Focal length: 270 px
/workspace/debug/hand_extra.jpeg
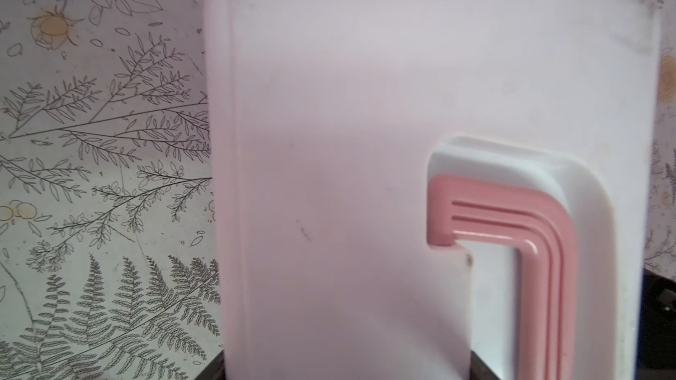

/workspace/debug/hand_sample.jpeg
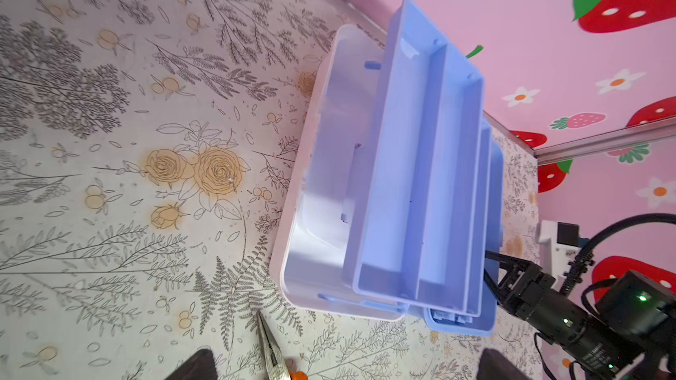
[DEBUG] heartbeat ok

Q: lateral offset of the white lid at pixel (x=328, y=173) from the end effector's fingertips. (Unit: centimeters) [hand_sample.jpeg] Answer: 2.1 left
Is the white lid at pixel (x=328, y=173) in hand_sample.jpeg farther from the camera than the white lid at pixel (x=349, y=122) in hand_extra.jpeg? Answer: yes
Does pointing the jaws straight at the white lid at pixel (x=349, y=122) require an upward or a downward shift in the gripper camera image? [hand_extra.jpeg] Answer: up
